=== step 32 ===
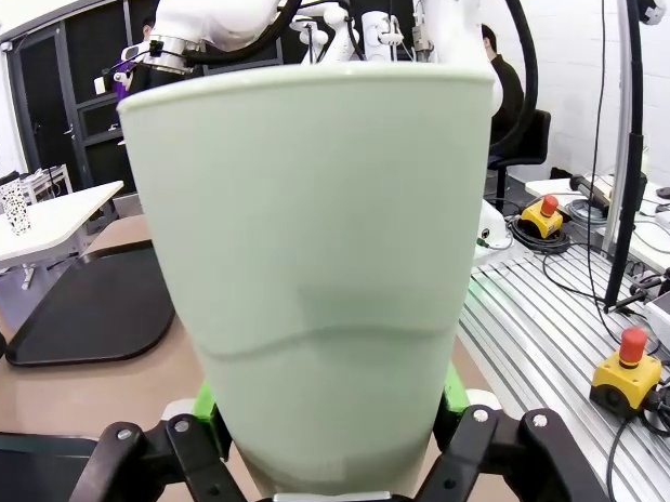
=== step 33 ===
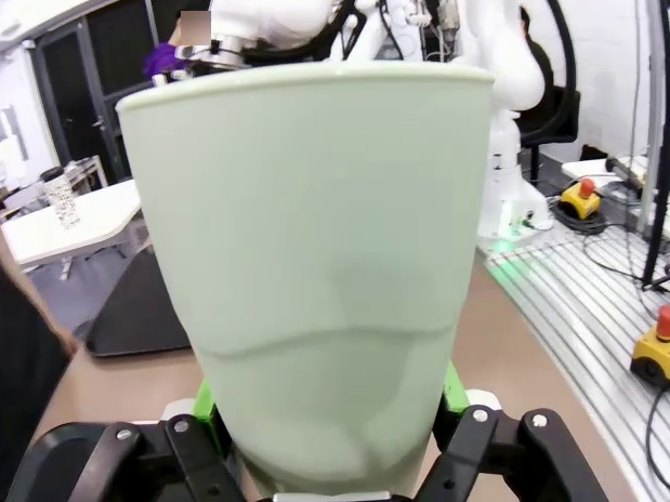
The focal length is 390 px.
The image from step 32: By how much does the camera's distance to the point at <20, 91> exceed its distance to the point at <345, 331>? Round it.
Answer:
135 inches
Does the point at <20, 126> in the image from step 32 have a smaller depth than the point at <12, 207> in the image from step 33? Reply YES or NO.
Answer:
NO
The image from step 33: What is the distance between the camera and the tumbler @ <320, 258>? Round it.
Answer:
3 inches
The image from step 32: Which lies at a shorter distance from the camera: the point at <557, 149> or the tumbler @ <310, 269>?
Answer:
The tumbler @ <310, 269>
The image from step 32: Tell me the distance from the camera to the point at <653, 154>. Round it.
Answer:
68 inches
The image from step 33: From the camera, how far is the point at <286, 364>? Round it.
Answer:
3 inches
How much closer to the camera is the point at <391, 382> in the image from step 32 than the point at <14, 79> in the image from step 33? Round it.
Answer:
126 inches
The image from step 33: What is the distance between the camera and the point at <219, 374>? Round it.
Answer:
3 inches
